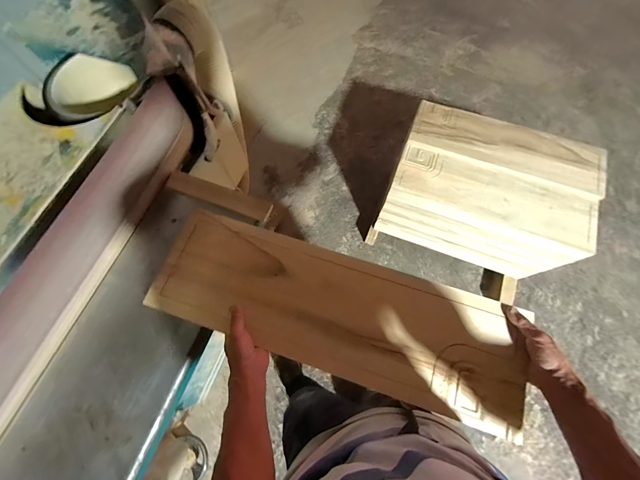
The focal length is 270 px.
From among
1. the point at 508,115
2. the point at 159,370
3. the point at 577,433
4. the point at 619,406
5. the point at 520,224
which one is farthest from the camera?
the point at 508,115

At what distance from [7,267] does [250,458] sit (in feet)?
1.53

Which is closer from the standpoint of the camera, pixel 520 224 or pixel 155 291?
pixel 155 291

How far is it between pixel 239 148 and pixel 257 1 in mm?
1852

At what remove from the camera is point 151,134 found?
605 mm

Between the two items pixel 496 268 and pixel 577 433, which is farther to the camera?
pixel 496 268

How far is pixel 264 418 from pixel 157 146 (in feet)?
1.97

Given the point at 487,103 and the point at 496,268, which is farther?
the point at 487,103

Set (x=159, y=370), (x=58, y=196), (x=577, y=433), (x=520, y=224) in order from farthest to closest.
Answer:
(x=520, y=224)
(x=159, y=370)
(x=58, y=196)
(x=577, y=433)

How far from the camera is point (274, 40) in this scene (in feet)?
6.54

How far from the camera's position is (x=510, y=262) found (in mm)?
1165

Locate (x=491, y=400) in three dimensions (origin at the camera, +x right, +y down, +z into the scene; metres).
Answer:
(0.290, 0.270, 0.459)

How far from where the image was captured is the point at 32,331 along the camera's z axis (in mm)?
526

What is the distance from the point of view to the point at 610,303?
49.17 inches

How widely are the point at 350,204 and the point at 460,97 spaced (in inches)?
39.65

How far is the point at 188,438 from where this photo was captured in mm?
1029

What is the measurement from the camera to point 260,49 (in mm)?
1997

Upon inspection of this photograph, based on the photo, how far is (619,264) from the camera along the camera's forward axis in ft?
4.19

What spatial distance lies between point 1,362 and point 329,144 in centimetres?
160.8

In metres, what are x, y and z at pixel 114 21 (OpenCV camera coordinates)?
(-0.369, -0.393, 0.488)

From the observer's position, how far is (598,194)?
931mm

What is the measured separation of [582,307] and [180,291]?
65.67 inches

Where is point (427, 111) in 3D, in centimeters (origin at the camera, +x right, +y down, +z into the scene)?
(43.2, -51.6, 108.9)
